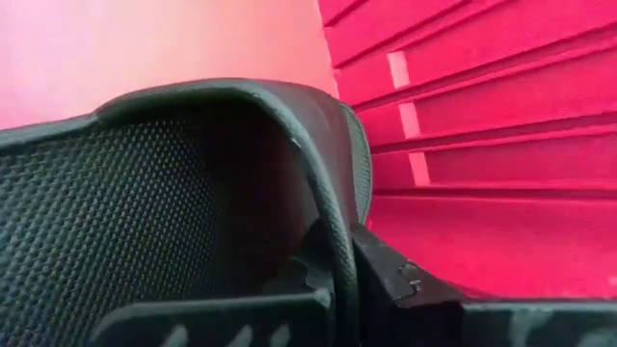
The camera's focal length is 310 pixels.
Estimate the distance that separates the surface at [61, 191] and the surface at [111, 214]. A rough figure will do.
16 mm

How far apart, point to point, are the surface at [65, 152] and the surface at [326, 259]? A rough figure will do.
88 mm

Which sits further from the lens, the surface at [274, 300] or the surface at [326, 259]?
the surface at [326, 259]

Judge whether the surface at [65, 152] lies more than 180 mm away from the camera. Reply YES or NO.
NO

nearer the camera? the surface at [111, 214] or the surface at [356, 254]
the surface at [356, 254]

Of the surface at [61, 191] and the surface at [421, 280], which sits deeper in the scene?
the surface at [61, 191]

